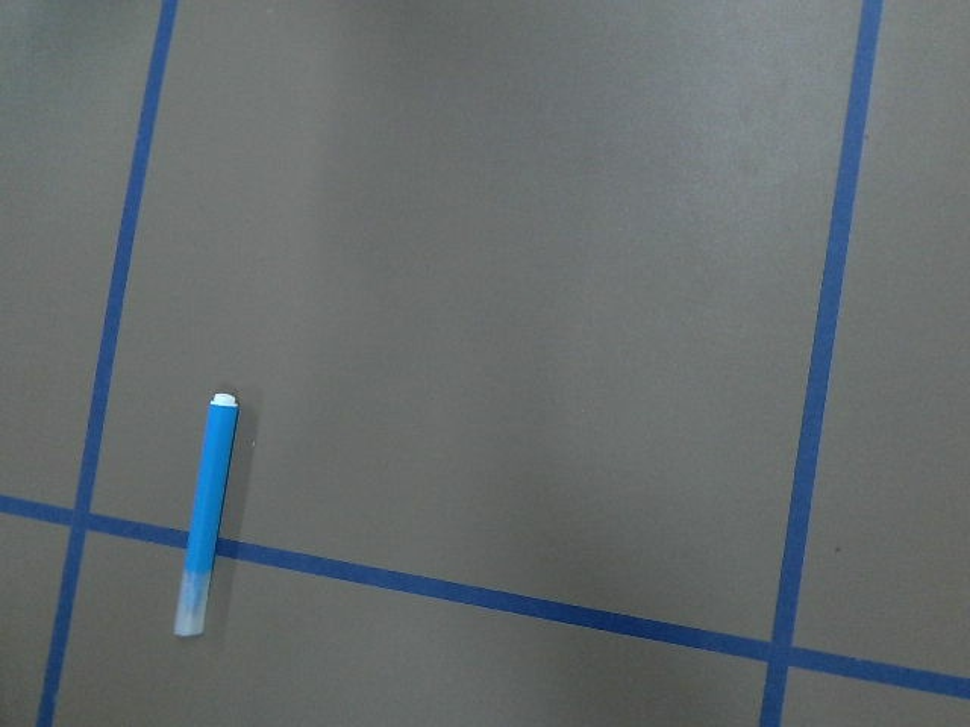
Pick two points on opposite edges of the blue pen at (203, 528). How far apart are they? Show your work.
Actual span ~ 13.5 cm
Edge pixels: (187, 635), (225, 394)
Span in pixels = sqrt((225 - 187)**2 + (635 - 394)**2) = 244 px
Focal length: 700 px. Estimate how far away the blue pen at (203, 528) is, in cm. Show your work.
Distance from the camera = focal length * actual span / span in pixels = 700 * 13.5 / 244 = 38.7 cm
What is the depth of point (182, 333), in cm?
40.9
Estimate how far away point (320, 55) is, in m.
0.410
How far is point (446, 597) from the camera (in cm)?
37.9
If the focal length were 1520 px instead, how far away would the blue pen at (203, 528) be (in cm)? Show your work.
Distance from the camera = focal length * actual span / span in pixels = 1520 * 13.5 / 244 = 84.1 cm
